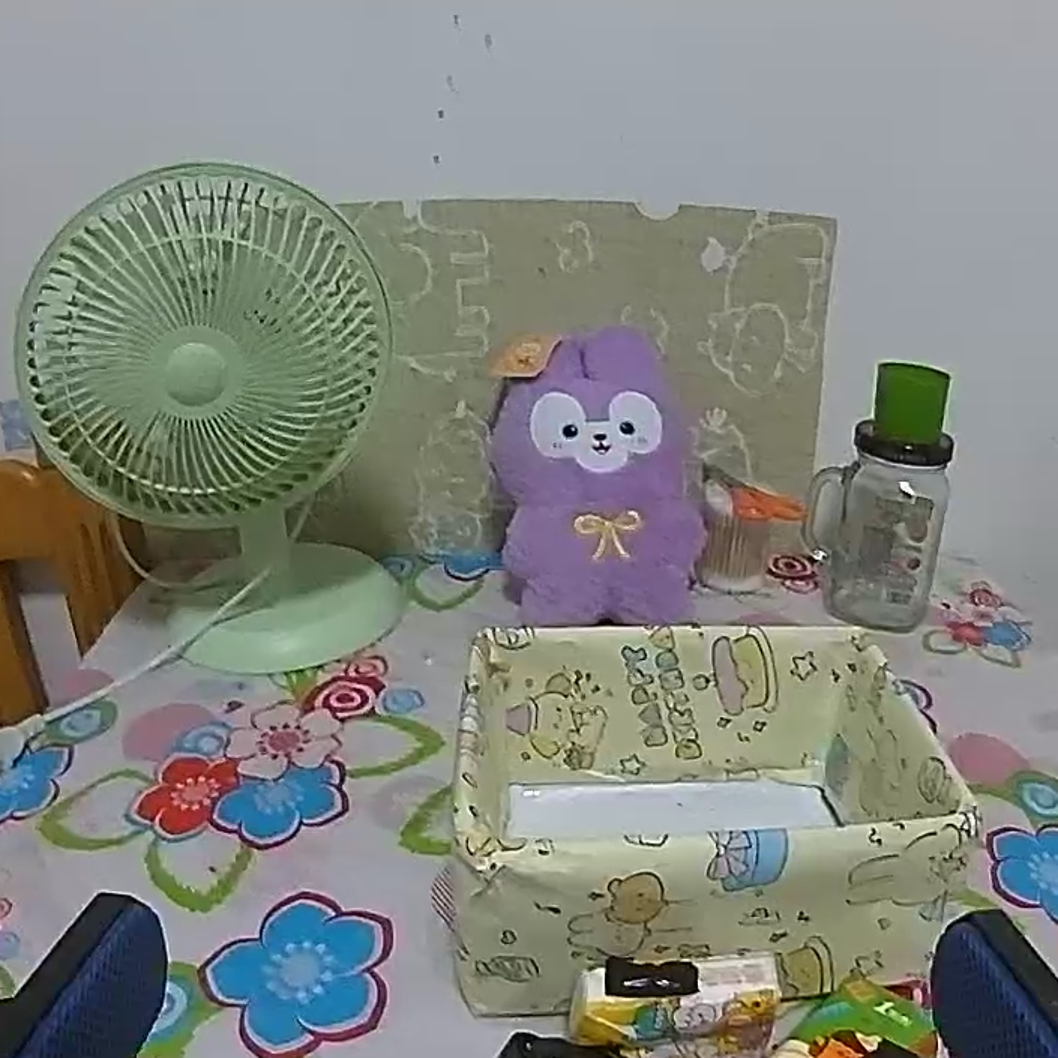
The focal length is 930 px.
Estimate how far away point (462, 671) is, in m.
0.596
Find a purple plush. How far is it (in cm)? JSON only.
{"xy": [587, 438], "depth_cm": 61.8}
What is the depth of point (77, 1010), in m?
0.084
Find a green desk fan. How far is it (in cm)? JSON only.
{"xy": [203, 330], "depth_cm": 44.0}
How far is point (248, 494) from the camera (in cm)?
51.7
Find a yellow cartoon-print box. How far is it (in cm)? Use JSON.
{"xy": [562, 703], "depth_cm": 44.9}
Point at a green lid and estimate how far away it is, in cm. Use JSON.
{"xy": [911, 398], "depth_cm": 57.3}
